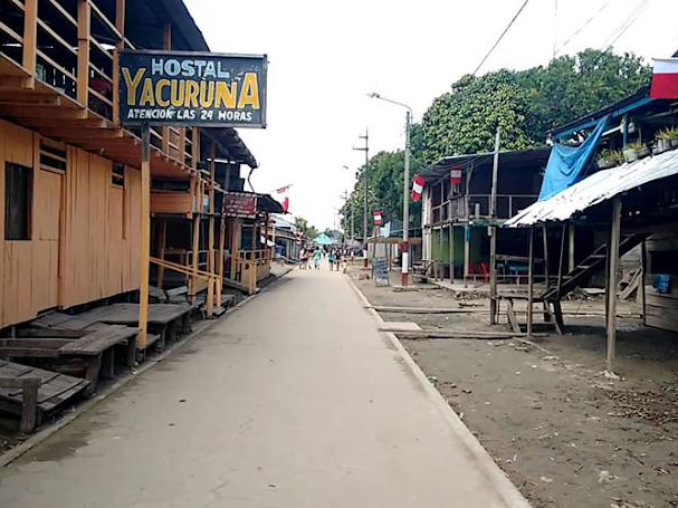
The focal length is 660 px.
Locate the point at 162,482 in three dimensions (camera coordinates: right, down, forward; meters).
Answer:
(-1.31, 1.70, 4.94)

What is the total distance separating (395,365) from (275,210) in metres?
18.4

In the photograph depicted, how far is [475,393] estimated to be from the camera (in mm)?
9073

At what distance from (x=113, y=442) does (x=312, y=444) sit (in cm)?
176

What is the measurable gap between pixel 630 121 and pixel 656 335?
15.6 ft

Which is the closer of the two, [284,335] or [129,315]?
[129,315]

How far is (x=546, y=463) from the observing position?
19.7 feet

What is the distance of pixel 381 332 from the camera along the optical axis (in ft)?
48.3

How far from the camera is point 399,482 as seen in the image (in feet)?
16.9

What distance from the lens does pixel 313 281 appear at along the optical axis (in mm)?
34065

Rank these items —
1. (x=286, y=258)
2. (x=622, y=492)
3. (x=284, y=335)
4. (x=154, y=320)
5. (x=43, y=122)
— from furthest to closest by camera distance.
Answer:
(x=286, y=258), (x=284, y=335), (x=154, y=320), (x=43, y=122), (x=622, y=492)

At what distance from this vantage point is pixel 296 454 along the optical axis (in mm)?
5743

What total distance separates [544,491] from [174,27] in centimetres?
1274

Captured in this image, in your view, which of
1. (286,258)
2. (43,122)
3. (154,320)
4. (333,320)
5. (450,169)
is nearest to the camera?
(43,122)

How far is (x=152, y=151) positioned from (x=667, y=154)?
29.7ft

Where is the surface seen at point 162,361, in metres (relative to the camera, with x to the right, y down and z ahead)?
(-2.67, 1.62, 10.09)

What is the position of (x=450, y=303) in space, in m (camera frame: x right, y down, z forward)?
(3.82, 1.68, 22.54)

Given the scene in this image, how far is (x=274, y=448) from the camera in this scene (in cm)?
592

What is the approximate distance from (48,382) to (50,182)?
372cm

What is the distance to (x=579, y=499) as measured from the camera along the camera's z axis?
5.09 meters

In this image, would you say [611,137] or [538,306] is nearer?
[611,137]

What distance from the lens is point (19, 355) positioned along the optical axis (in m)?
7.33

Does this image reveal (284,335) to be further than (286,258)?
No
